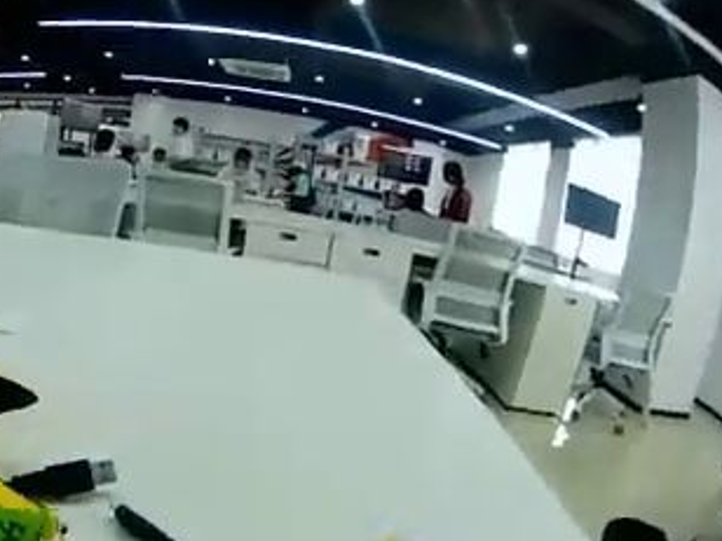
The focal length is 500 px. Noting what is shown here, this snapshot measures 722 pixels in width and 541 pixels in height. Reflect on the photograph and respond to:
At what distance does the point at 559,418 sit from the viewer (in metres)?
2.842

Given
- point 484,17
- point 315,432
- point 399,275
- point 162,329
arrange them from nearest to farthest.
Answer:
point 315,432, point 162,329, point 399,275, point 484,17

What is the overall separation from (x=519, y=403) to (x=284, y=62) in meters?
4.075

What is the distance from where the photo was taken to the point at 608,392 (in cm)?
338.9

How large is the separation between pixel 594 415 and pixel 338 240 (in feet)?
7.064

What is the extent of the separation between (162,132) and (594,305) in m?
4.426

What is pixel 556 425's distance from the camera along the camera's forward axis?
272.5 cm

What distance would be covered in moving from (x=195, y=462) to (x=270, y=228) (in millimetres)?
2088

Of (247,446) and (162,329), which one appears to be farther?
(162,329)

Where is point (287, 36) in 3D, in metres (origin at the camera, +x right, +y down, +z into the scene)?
(-0.630, -2.484, 4.781)

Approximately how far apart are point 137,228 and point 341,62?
372.0cm

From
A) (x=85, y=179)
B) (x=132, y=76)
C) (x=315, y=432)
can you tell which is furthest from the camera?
(x=132, y=76)

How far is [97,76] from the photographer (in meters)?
4.513

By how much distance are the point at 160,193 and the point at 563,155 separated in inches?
207.78

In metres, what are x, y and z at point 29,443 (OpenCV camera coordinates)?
(-0.179, 0.097, 0.215)

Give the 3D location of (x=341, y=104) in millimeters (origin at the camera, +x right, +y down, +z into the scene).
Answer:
(-141, -1820, 5236)

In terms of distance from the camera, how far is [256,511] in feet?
0.747

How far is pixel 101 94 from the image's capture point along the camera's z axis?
4592 mm

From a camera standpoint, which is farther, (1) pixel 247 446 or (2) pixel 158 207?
(2) pixel 158 207

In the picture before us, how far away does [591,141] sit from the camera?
5.950 meters

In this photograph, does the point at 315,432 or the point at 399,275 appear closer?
the point at 315,432

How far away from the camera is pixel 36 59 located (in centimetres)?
429.0

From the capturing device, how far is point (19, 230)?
0.821m
